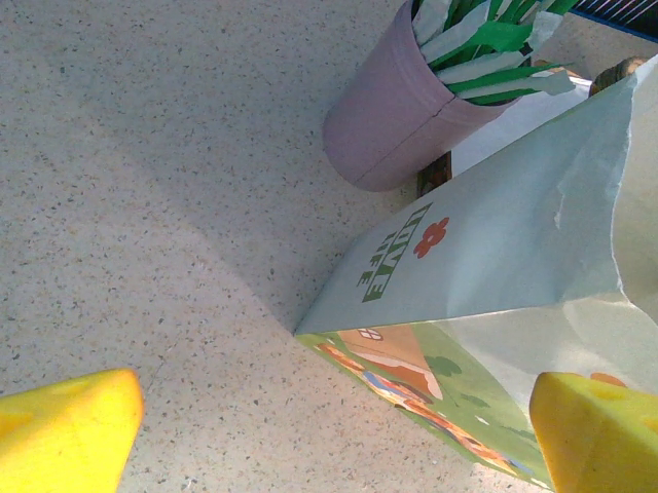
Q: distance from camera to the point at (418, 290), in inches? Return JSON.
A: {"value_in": 6.9}
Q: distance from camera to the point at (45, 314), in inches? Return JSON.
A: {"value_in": 10.9}
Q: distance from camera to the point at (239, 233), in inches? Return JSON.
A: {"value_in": 13.3}
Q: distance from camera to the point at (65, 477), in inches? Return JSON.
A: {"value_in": 2.7}
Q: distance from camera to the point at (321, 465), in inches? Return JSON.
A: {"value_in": 12.6}
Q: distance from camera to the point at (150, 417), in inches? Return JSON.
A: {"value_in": 11.2}
